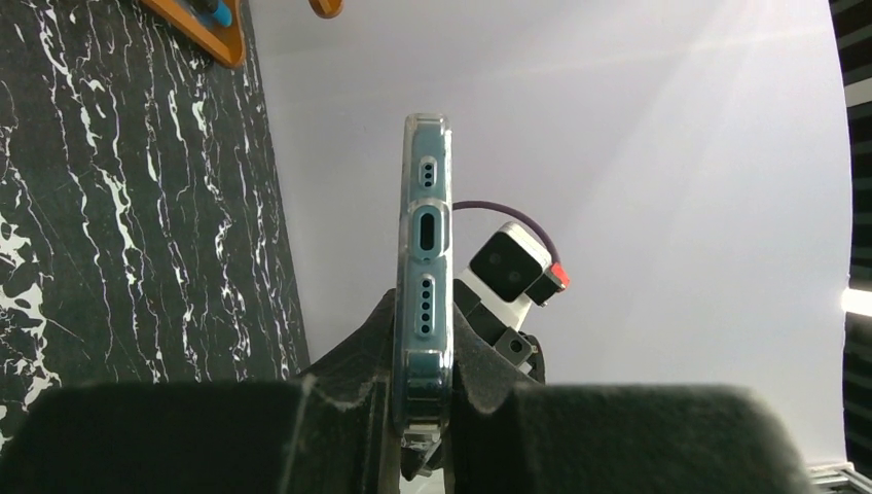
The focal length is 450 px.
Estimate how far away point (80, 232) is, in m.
0.305
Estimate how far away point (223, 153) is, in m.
0.548
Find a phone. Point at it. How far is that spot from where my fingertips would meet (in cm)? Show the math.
Where the fingertips would meet: at (420, 304), depth ≈ 14.9 cm
Phone: at (425, 280), depth ≈ 9.7 cm
Forward = object depth - fingertip depth = 9.7 - 14.9 = -5.2 cm
Right of the fingertips ≈ 0.2 cm
Down from the fingertips ≈ -1.1 cm
Total distance = sqrt(forward^2 + right^2 + down^2) = sqrt((-5.2)^2 + 0.2^2 + (-1.1)^2) = 5.3 cm
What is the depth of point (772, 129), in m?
0.750
